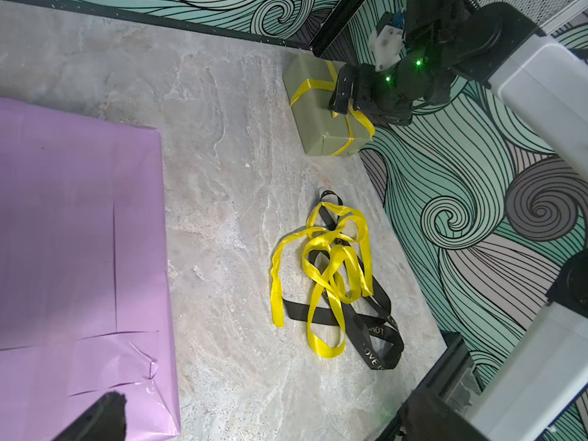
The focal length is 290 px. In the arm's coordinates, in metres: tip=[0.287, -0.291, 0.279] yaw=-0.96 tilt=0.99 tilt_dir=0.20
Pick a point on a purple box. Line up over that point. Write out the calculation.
Purple box: at (16, 315)
Spot straight below the gripper: (166, 384)
Offset right in the image ~ -0.094 m
Offset up in the image ~ 0.038 m
Image right, in the arm's axes = (cos(yaw), sin(yaw)) = (cos(-0.96), sin(-0.96)) = (0.574, -0.819)
Image up, in the arm's axes = (-sin(yaw), cos(yaw)) = (0.819, 0.574)
Move = offset right * image right + offset up * image up = -0.094 * (0.574, -0.819) + 0.038 * (0.819, 0.574) = (-0.023, 0.099) m
New position = tip + move = (0.287, -0.291) + (-0.023, 0.099) = (0.264, -0.192) m
Length of the move = sqrt((-0.023)**2 + 0.099**2) = 0.102 m
Lined up already (within 0.02 m)? 0.102 >= 0.02, so no
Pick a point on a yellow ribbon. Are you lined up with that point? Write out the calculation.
Yellow ribbon: at (327, 280)
Spot straight below the gripper: (166, 384)
Offset right in the image ~ 0.267 m
Offset up in the image ~ 0.133 m
Image right, in the arm's axes = (cos(yaw), sin(yaw)) = (cos(-0.96), sin(-0.96)) = (0.574, -0.819)
Image up, in the arm's axes = (-sin(yaw), cos(yaw)) = (0.819, 0.574)
Move = offset right * image right + offset up * image up = 0.267 * (0.574, -0.819) + 0.133 * (0.819, 0.574) = (0.262, -0.142) m
New position = tip + move = (0.287, -0.291) + (0.262, -0.142) = (0.549, -0.433) m
Length of the move = sqrt(0.262**2 + (-0.142)**2) = 0.298 m
Lined up (within 0.02 m)? 0.298 >= 0.02, so no
